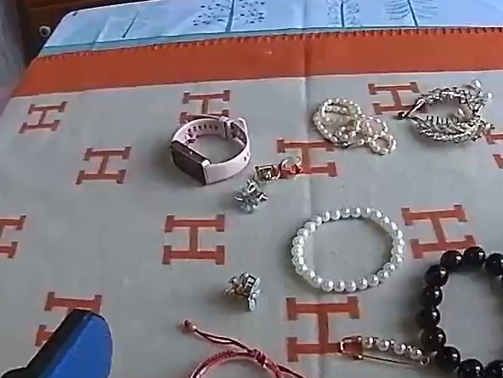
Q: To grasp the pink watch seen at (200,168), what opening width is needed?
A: About 66 millimeters.
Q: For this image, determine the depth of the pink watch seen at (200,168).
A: About 396 millimeters.
